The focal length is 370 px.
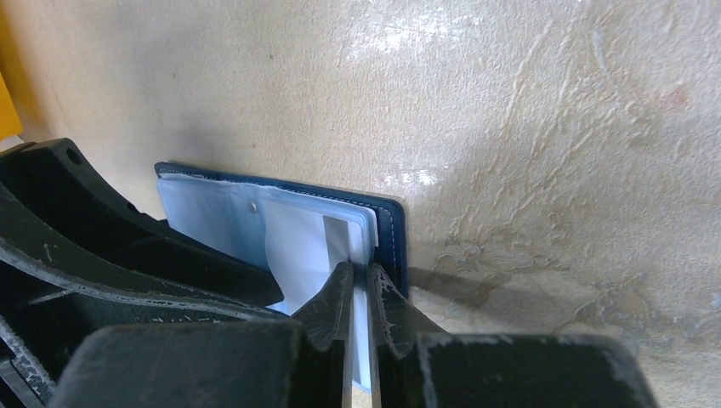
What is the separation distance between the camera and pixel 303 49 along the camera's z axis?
12.9 centimetres

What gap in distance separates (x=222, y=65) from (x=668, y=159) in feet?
0.515

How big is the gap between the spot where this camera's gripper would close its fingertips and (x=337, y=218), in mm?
25

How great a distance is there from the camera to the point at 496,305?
5.10 inches

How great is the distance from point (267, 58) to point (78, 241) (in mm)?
110

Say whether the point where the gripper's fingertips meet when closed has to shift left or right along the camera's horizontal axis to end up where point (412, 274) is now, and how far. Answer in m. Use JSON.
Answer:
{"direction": "right", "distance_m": 0.020}

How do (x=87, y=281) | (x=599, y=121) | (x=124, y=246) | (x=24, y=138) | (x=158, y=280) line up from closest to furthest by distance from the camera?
1. (x=599, y=121)
2. (x=87, y=281)
3. (x=158, y=280)
4. (x=124, y=246)
5. (x=24, y=138)

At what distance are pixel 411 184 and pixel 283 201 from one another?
0.063 metres

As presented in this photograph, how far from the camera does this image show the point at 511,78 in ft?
0.318

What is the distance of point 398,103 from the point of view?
118 mm

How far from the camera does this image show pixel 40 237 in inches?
4.44

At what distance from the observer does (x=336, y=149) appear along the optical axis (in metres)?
0.140

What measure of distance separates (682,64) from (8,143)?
16.96 inches

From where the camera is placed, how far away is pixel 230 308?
0.150m

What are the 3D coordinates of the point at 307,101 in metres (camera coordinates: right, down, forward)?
(-0.022, -0.040, 0.138)

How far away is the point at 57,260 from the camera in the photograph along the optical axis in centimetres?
11.2

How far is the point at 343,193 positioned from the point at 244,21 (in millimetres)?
75

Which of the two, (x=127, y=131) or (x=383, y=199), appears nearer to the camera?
(x=383, y=199)

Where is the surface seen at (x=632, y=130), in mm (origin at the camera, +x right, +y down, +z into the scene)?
(63, -19, 87)

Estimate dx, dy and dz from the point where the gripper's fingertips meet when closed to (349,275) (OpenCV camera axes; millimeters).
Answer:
(-4, -4, -23)

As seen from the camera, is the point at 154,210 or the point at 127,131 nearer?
the point at 127,131

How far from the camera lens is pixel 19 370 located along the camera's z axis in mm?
116

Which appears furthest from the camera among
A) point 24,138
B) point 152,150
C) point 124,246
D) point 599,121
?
point 24,138

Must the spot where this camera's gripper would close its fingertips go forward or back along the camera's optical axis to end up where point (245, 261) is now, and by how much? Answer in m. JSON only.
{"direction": "forward", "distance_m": 0.049}

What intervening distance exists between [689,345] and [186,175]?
8.67 inches

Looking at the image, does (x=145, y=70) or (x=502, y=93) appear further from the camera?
(x=145, y=70)

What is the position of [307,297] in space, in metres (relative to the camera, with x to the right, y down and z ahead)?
(-0.029, 0.043, 0.180)
